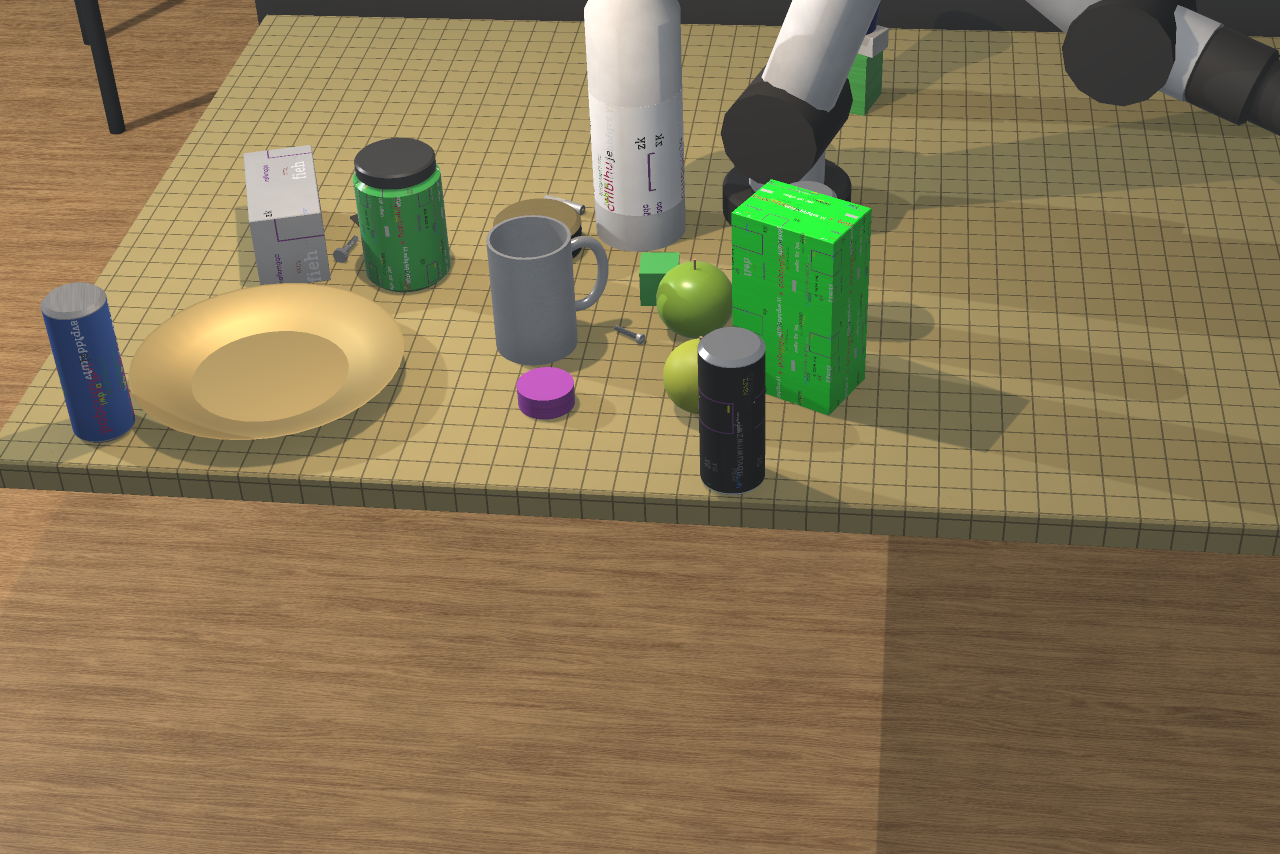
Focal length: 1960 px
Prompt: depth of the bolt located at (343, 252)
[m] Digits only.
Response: 1.9

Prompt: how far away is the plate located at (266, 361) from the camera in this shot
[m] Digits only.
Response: 1.8

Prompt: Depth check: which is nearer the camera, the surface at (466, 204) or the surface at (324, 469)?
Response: surface at (324, 469)

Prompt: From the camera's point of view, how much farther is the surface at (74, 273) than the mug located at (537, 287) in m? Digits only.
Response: 1.3

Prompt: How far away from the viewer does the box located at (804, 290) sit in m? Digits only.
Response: 1.6

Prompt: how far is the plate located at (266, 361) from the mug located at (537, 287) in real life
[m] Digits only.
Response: 0.3

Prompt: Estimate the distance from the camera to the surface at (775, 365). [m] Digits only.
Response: 1.7

